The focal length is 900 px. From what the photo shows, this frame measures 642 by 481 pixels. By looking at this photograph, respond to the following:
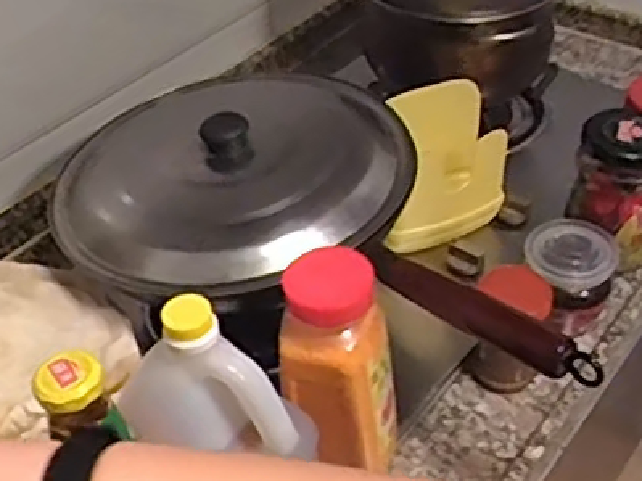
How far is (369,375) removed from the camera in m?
0.683

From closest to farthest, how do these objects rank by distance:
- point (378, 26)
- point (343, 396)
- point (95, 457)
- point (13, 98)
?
point (95, 457), point (343, 396), point (378, 26), point (13, 98)

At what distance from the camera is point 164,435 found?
609 mm

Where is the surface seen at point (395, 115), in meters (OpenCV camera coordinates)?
(0.073, -0.124, 0.883)

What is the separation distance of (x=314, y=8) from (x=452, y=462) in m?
0.768

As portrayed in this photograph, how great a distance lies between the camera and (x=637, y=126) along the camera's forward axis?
88.7 cm

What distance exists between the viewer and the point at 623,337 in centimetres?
89.0

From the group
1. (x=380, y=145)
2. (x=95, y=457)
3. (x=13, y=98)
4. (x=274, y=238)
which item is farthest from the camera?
(x=13, y=98)

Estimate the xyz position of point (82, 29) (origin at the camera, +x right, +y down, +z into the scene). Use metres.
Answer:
(-0.306, -0.271, 1.169)

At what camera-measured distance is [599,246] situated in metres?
0.861

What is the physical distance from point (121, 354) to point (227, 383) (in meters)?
0.191

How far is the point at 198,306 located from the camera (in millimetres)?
563

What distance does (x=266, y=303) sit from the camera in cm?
74.2

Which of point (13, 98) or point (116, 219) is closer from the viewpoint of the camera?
point (116, 219)

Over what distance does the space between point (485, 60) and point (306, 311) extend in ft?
1.755

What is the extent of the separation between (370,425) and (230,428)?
0.139 m

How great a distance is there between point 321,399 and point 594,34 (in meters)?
0.946

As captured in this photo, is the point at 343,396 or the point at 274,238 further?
the point at 274,238

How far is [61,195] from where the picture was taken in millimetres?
833

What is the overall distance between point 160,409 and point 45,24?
73.0 centimetres

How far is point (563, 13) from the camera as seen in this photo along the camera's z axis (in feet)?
4.614

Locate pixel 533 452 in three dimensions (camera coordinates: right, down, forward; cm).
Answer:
(18.6, 18.6, 77.9)

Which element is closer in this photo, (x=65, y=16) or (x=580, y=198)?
(x=580, y=198)
